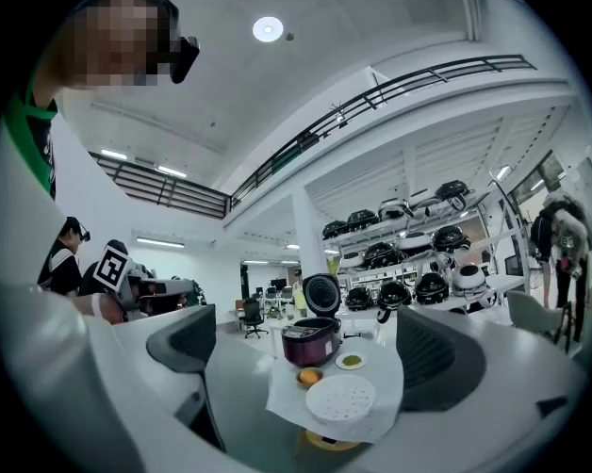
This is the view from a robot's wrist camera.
Compare the depth of the dark red rice cooker located at (311,340) and the surface at (263,235); which is closer to the camera?
dark red rice cooker located at (311,340)

Please estimate how far the surface at (321,154) lies from the dark red rice cooker located at (311,340). (in meters) Number only.
1.93

What distance is the surface at (366,133) from the camera at in meters? Number only.
1.36

How far is the surface at (334,143) from me, looking through this camera in meters? Number only.
1.54

Is the surface at (295,143) farther from the camera than the surface at (213,139), or is it the other way around?
surface at (213,139)

